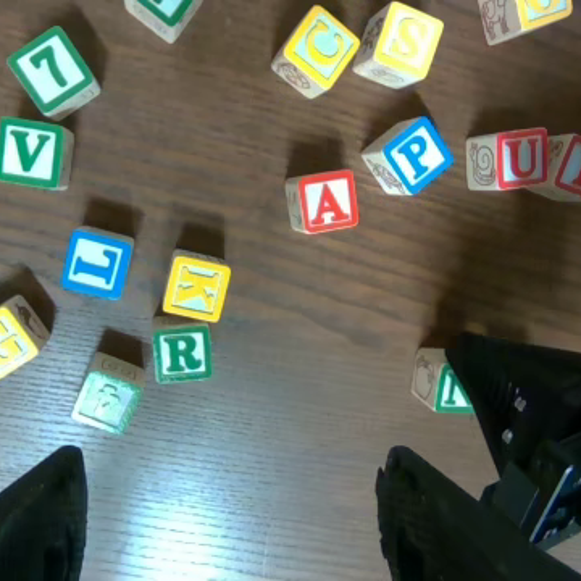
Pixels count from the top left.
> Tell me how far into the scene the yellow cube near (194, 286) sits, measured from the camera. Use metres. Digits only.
0.271
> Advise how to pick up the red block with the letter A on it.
Grip it gently by two opposite sides and lift it straight up.
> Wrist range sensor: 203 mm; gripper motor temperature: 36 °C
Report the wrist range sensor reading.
The wrist range sensor reads 203 mm.
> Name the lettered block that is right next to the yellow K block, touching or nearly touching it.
The green R block is right next to the yellow K block.
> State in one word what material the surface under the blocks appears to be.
Wood
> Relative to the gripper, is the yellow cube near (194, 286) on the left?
Yes.
